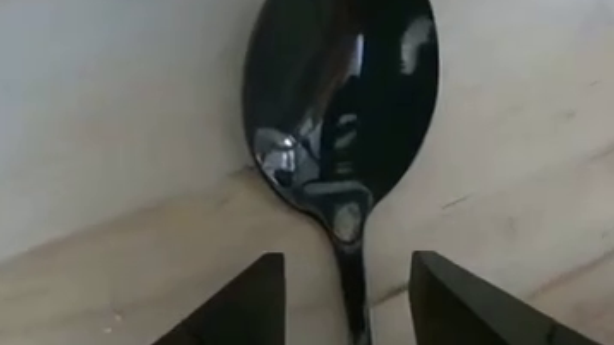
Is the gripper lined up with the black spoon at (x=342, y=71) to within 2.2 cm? No.
